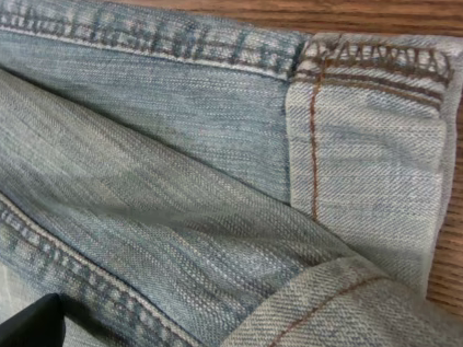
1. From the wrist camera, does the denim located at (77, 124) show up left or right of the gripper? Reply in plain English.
Compared with the jaws, the denim located at (77, 124) is off to the left.
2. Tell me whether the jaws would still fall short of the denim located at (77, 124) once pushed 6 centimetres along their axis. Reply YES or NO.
NO
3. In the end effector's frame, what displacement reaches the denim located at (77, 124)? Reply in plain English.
The TCP reaches the denim located at (77, 124) after a tool-frame translation of 3.8 centimetres to the left, 4.2 centimetres up and 3.6 centimetres forward.
